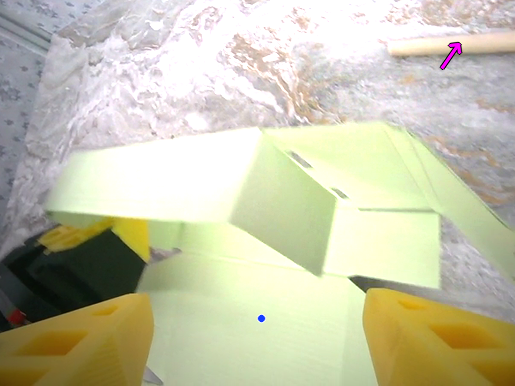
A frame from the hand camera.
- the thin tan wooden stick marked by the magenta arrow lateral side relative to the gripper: Right.
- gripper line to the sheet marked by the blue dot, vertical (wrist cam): 0.10 metres down.
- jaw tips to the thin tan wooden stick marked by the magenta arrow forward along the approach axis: 0.15 metres.
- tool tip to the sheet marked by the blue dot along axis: 0.09 metres.
